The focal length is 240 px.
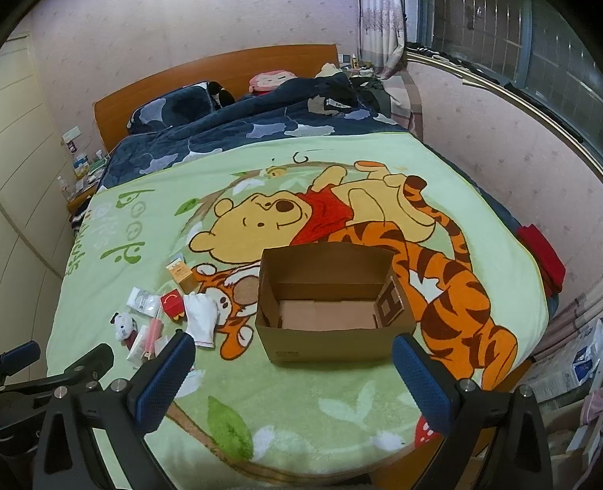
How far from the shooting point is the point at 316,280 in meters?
0.467

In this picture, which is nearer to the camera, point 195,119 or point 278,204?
point 278,204

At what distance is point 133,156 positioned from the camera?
1107mm

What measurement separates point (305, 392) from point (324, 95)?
1578mm

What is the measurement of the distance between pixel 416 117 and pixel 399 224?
1.235m

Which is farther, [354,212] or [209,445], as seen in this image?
[354,212]

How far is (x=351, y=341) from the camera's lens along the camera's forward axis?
33.8 centimetres

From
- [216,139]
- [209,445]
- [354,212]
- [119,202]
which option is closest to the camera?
[209,445]

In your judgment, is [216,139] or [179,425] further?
[216,139]

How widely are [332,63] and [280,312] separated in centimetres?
197.3

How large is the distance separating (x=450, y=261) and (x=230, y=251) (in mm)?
602

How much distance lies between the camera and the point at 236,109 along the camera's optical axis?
120.5 cm

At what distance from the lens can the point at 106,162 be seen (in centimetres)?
129.7

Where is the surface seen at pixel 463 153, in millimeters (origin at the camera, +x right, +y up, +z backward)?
(1032, 603, -1206)

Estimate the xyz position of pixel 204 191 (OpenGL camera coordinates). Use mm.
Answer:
(-338, 194, -790)

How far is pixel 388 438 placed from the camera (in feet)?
1.026

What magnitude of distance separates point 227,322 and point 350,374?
0.920 feet

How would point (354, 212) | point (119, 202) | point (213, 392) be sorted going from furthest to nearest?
point (119, 202) > point (354, 212) > point (213, 392)

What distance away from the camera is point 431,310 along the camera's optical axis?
19.27 inches

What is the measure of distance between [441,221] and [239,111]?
3.897 feet

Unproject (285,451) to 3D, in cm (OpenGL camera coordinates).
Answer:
(-2.4, -35.9, -30.7)

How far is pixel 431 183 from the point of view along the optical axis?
80.5cm

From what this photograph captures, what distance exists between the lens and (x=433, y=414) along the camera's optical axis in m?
0.065
